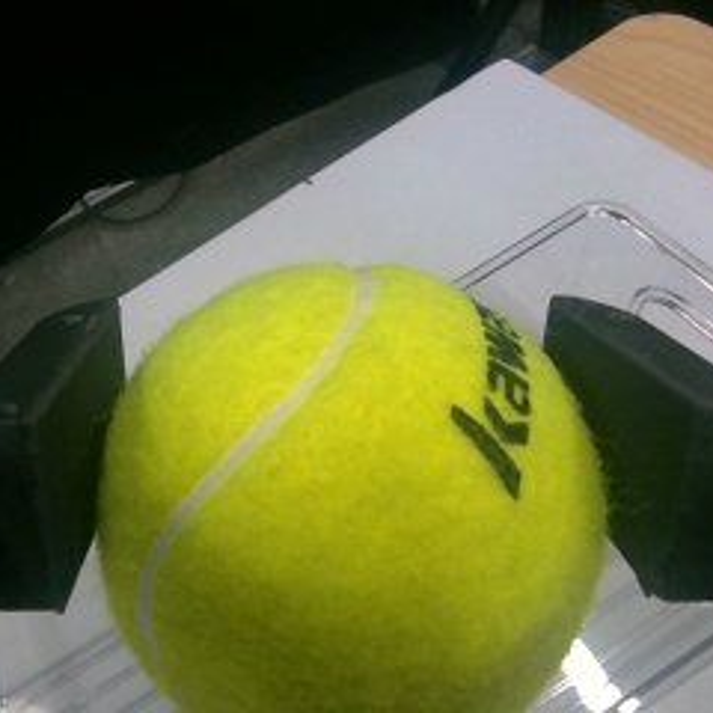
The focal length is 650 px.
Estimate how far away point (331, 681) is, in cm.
6.5
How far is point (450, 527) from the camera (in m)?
0.065
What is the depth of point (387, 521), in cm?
6.5
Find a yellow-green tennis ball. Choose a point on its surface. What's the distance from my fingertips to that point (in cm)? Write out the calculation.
Where the fingertips would meet: at (338, 393), depth ≈ 11.2 cm
Yellow-green tennis ball: at (352, 542), depth ≈ 6.4 cm
Ahead = object depth - fingertip depth = 6.4 - 11.2 = -4.8 cm
Right of the fingertips ≈ -0.2 cm
Down from the fingertips ≈ 1.2 cm
Distance = √(ahead² + right² + down²) = √((-4.8)² + (-0.2)² + 1.2²) = 5.0 cm
